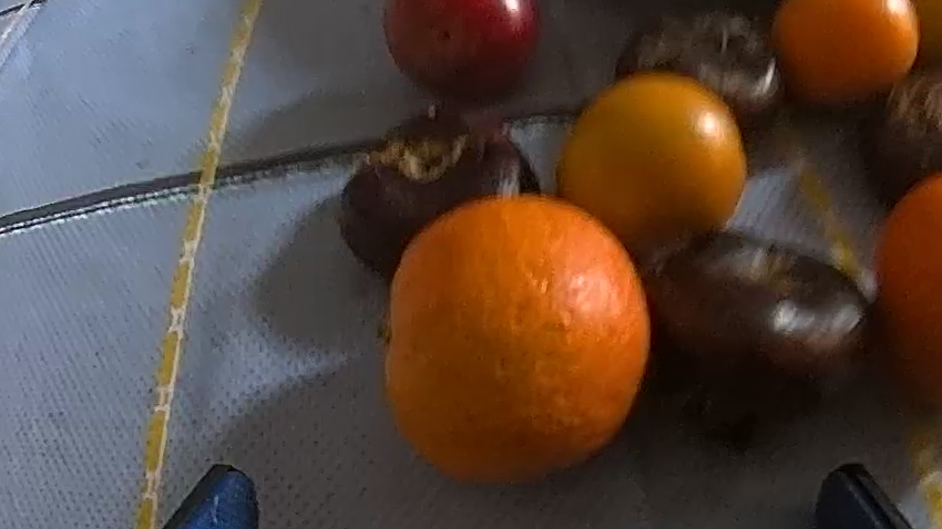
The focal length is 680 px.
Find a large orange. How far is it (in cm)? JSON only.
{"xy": [518, 338], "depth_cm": 9.3}
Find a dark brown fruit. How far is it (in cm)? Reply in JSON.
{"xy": [756, 308], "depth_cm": 10.5}
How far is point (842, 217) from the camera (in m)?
0.150
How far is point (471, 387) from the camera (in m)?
0.093
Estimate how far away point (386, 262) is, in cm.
14.3
